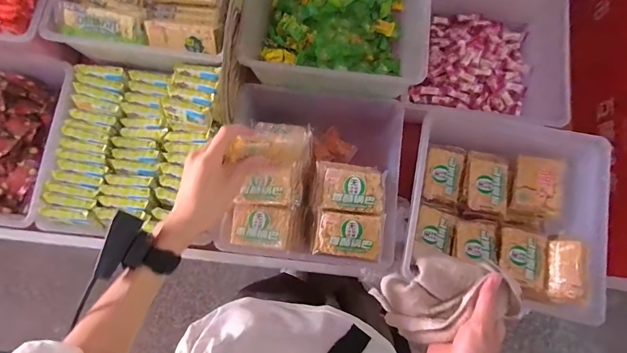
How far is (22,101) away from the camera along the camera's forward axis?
70.4 cm

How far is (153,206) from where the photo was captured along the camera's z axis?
58.7 cm

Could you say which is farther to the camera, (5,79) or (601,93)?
(601,93)

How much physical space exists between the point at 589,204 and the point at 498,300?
35.7 cm

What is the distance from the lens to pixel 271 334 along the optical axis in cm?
43.9

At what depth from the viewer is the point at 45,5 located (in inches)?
22.30

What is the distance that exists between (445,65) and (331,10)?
0.27 m

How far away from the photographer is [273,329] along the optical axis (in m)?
0.45

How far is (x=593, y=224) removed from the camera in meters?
0.58

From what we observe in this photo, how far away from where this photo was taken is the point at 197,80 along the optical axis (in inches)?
22.93

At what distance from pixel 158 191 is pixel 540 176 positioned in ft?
2.21

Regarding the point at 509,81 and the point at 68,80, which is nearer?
the point at 68,80

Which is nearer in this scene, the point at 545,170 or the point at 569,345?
the point at 545,170

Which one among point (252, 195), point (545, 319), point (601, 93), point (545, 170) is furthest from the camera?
point (545, 319)

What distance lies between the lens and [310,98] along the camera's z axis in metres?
0.67

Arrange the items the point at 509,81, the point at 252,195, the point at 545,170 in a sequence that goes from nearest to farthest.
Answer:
1. the point at 252,195
2. the point at 545,170
3. the point at 509,81

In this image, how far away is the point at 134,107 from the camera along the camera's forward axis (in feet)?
2.08

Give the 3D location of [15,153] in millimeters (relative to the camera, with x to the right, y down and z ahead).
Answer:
(-569, -45, 678)

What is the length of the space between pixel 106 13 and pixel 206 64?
166 millimetres

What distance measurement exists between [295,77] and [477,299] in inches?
17.23

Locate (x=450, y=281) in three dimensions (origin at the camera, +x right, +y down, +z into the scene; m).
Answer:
(0.155, 0.119, 0.401)

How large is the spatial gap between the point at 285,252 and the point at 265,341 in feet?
0.56

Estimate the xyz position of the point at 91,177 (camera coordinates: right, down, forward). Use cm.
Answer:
(-37.4, 0.2, 59.7)
